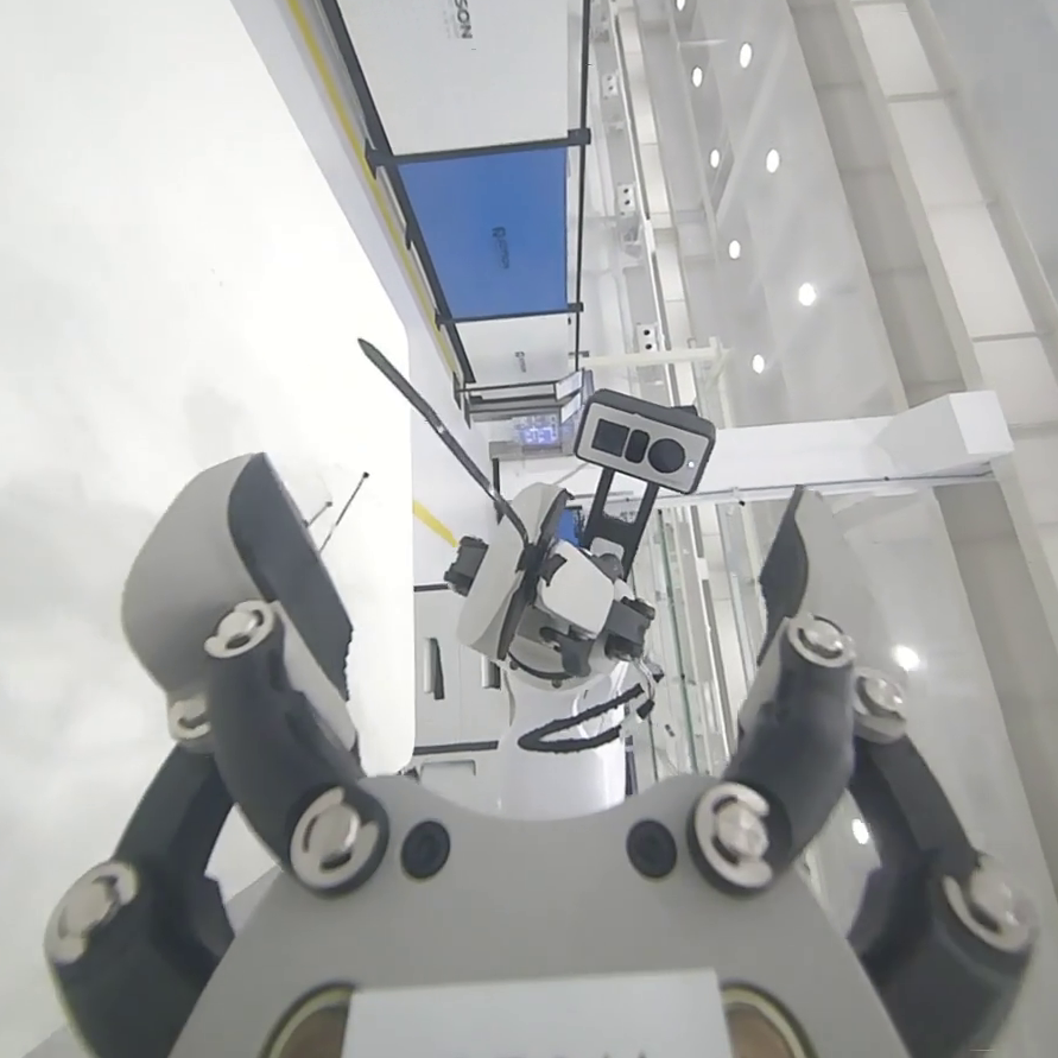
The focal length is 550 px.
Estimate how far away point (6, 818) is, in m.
0.19
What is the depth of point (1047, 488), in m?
2.26
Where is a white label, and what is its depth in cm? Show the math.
Position in the image: (634, 1014)
Edge pixels: (349, 1015), (722, 1015)
Span in the image = 722 - 349 = 373 px
Real span ≈ 3.2 cm
Distance from the camera = focal length * real span / span in the image = 550 * 3.2 / 373 = 4.7 cm
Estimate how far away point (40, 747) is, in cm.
21.0
